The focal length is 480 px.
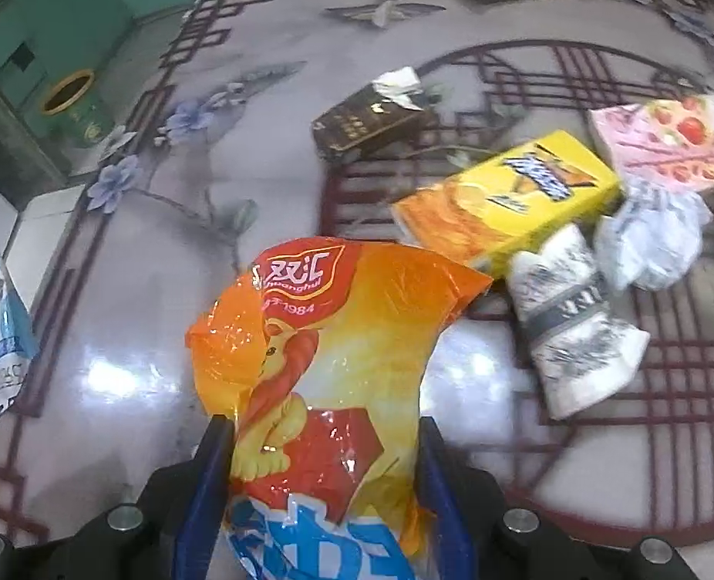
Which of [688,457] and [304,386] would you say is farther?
[688,457]

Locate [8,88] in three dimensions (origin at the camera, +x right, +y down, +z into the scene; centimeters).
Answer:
(-141.5, -86.7, 144.1)

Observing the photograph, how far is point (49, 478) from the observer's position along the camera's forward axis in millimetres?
243

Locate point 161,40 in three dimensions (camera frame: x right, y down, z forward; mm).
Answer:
(-1003, -1340, 2109)

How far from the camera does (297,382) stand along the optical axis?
0.104 metres

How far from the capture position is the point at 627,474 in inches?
7.97

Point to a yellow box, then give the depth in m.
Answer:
(513, 201), 0.251 m

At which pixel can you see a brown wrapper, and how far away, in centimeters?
(365,122), 31.6 centimeters

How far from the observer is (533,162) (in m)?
0.262

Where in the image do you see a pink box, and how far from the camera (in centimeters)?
[683,140], 25.0 centimeters

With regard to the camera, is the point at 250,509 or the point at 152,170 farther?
the point at 152,170

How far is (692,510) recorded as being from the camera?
0.603 feet

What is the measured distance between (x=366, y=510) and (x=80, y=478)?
242 mm

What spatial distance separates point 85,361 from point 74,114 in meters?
1.754

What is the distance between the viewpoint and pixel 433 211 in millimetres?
256

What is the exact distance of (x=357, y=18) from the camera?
1.487 ft

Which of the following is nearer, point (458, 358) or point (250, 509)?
point (250, 509)

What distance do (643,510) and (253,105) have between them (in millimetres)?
417

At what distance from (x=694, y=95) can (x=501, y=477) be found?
39.3 cm

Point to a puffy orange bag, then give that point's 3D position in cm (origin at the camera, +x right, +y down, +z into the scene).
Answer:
(328, 379), at (-0.6, 2.0, 10.4)

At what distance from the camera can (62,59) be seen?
1.753m
